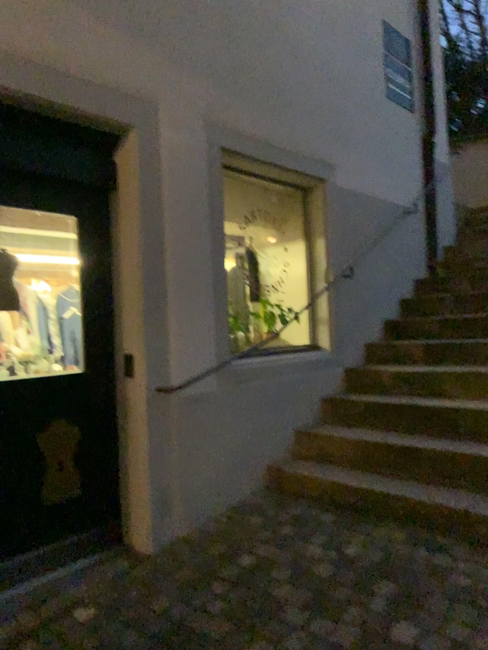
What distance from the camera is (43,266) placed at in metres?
4.54

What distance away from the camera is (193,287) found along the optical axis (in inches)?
114

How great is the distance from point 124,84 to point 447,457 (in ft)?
8.35

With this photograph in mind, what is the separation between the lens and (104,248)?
2797 mm

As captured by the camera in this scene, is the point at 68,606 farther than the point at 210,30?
No

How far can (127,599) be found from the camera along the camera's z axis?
2344 millimetres

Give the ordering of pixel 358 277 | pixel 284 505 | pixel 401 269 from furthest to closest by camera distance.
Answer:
pixel 401 269 > pixel 358 277 > pixel 284 505

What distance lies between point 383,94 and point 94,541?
13.6ft

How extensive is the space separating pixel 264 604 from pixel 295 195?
114 inches

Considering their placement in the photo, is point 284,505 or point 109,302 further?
point 284,505

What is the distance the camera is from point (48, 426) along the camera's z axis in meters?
2.51

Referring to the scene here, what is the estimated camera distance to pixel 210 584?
93.4 inches

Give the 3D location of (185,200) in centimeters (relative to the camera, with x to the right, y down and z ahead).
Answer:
(-31, -63, 289)

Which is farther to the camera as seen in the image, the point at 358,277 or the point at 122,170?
the point at 358,277

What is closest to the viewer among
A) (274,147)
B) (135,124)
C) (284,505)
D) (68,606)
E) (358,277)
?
(68,606)

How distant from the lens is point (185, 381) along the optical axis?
9.30 ft

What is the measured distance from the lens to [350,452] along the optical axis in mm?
3275

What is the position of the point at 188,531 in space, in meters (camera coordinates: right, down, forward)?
(-0.28, 1.11, 2.81)

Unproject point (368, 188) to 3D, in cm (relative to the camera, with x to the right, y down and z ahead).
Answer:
(102, -105, 438)

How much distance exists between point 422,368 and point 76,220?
257cm

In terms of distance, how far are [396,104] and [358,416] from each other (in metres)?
3.00

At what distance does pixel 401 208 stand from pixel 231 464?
2989mm

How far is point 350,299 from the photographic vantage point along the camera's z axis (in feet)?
13.5
